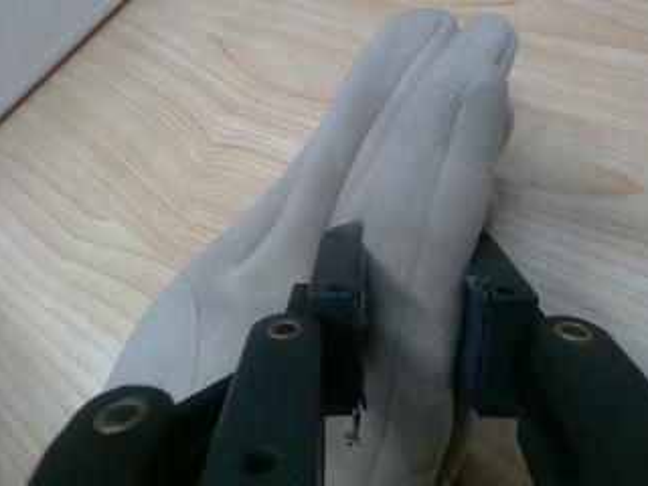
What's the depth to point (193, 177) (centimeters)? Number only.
17.6
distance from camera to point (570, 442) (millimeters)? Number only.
53
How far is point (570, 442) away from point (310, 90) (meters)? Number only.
0.157
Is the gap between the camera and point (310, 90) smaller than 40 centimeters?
Yes.
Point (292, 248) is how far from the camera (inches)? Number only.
5.3
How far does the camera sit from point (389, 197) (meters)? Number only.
0.091
